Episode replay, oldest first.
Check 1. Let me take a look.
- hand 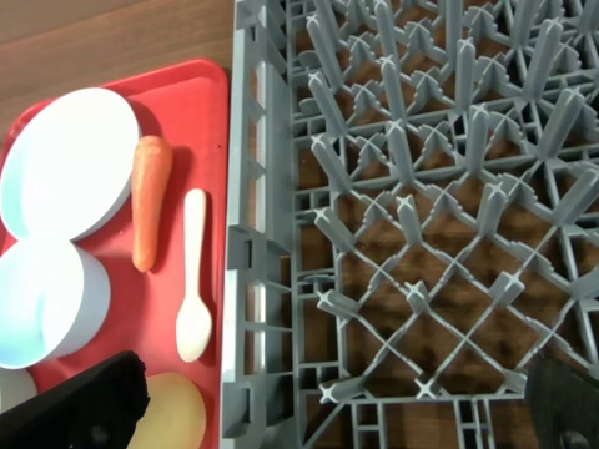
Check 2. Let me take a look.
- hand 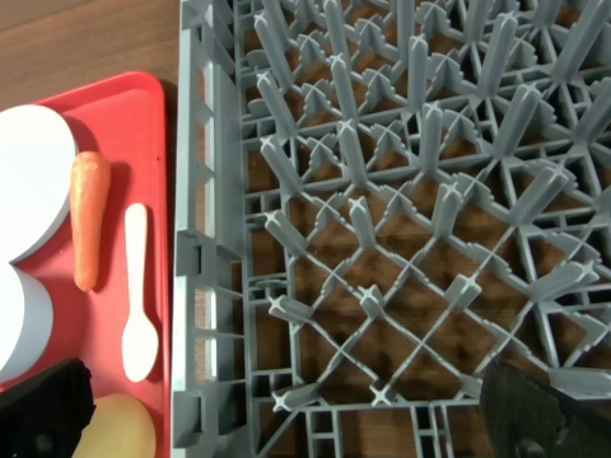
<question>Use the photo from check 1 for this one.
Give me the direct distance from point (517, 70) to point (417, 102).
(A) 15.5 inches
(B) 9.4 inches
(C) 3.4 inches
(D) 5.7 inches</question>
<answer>C</answer>
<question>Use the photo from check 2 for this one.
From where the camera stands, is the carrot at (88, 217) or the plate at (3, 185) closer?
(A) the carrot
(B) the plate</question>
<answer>A</answer>
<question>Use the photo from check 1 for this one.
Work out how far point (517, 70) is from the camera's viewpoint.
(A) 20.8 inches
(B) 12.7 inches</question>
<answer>B</answer>
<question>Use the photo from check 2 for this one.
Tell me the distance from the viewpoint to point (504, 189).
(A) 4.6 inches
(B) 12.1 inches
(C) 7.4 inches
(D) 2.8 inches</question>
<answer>B</answer>
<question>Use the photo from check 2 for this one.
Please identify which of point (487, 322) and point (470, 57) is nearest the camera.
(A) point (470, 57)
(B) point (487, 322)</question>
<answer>B</answer>
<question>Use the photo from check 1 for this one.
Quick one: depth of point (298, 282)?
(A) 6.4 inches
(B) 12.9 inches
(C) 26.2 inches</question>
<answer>B</answer>
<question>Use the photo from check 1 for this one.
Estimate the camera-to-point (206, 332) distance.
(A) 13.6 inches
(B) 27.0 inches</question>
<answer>A</answer>
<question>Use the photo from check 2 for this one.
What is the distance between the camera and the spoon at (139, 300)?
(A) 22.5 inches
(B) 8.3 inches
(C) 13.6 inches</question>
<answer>C</answer>
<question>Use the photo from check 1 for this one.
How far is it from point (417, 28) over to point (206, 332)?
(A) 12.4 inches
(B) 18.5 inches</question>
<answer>A</answer>
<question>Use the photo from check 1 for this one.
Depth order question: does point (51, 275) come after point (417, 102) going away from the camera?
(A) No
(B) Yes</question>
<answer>B</answer>
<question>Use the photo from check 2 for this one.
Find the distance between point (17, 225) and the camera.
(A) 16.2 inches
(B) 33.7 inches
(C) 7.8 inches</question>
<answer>A</answer>
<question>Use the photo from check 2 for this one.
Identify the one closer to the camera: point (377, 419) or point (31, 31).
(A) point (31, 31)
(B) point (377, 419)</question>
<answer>B</answer>
